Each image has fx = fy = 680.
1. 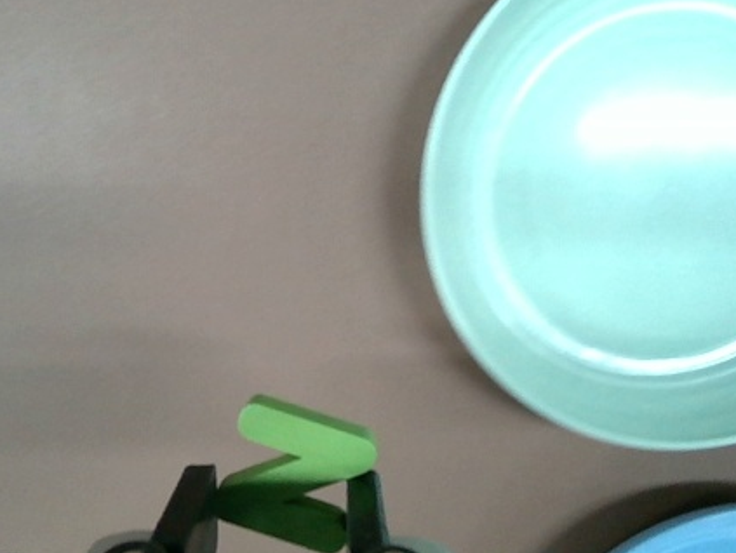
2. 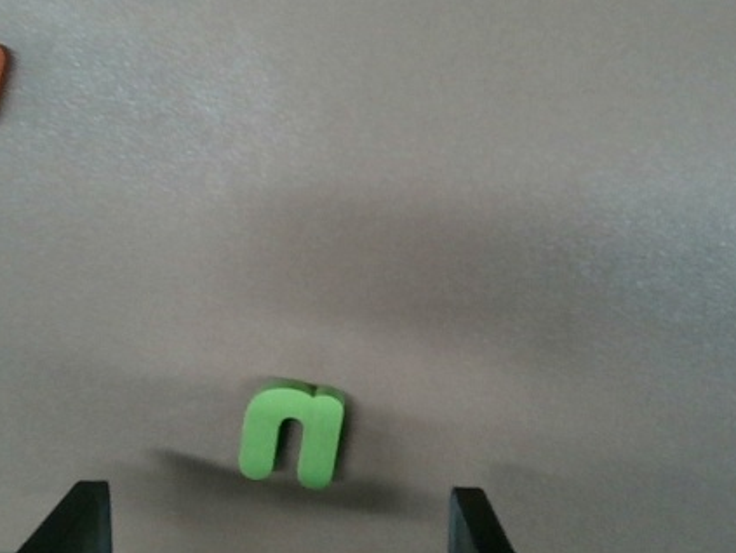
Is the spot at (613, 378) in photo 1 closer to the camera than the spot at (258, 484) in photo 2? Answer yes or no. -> No
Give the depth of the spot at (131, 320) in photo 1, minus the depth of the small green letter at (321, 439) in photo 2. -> 11.6 cm
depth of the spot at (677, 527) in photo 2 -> About 17.6 cm
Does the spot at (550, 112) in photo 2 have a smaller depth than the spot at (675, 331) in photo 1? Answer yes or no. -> Yes
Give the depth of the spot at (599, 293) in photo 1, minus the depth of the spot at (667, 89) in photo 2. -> 11.9 cm
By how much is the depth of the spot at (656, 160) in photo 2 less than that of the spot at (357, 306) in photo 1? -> 11.8 cm
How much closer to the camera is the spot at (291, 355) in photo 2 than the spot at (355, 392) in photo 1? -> 11.9 cm
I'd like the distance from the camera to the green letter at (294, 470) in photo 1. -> About 15.0 cm
